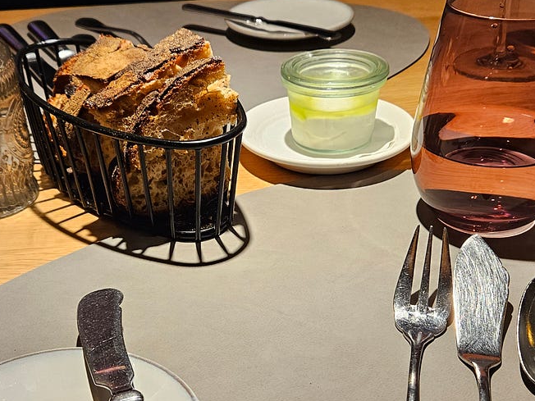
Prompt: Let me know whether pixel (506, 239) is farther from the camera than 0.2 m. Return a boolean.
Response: True

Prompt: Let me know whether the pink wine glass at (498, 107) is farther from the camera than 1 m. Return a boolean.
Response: False

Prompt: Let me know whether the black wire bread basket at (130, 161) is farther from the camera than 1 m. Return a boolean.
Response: False

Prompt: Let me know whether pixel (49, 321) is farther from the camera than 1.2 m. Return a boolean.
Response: False

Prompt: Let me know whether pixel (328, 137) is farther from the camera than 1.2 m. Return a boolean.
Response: False

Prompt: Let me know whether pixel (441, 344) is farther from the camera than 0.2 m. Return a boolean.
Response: True

